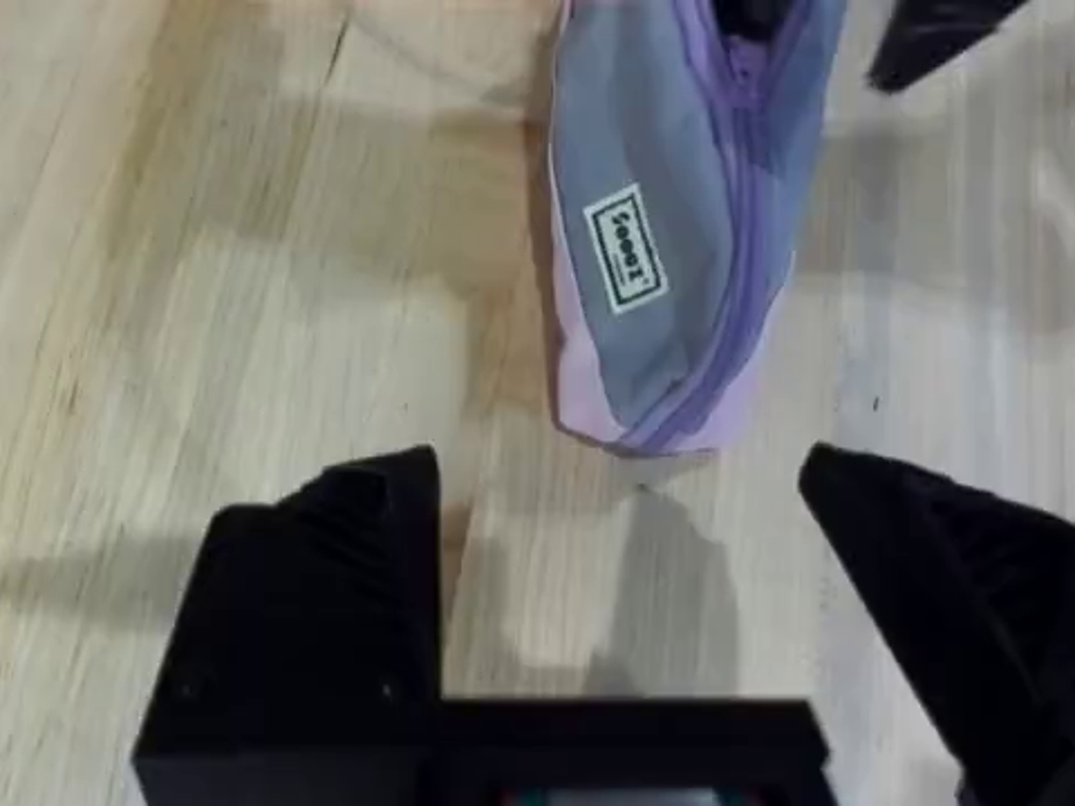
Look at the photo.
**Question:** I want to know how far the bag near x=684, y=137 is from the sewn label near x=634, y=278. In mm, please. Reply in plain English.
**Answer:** The estimated distance from the sewn label near x=634, y=278 to the bag near x=684, y=137 is 46 millimeters.

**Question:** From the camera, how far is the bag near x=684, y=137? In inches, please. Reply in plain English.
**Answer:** In this image, the depth of the bag near x=684, y=137 is roughly 9.9 inches.

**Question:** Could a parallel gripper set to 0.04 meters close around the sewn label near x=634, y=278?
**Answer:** yes

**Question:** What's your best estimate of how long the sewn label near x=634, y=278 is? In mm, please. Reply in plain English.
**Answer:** The physical length of the sewn label near x=634, y=278 comes to roughly 40 millimeters.

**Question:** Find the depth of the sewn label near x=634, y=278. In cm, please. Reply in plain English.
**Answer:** The depth of the sewn label near x=634, y=278 is 27.0 centimeters.

